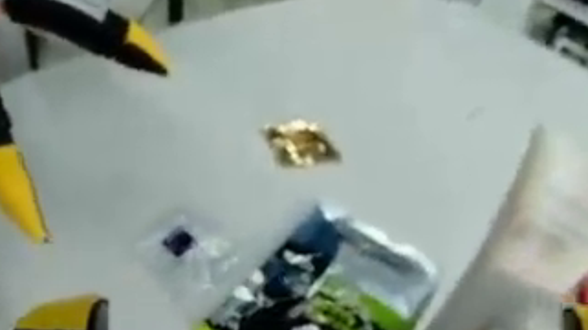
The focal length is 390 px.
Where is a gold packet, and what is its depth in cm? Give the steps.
Pixel: (299, 143)
Edge pixels: (273, 148), (329, 137)
Size in pixels = √((329 - 273)² + (148 - 137)²) = 57 px
Real size ≈ 6.1 cm
Distance = focal length × real size / size in pixels = 390 × 6.1 / 57 = 41.7 cm
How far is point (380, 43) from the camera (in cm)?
67.1
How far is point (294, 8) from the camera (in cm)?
73.8
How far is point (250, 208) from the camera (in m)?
0.310
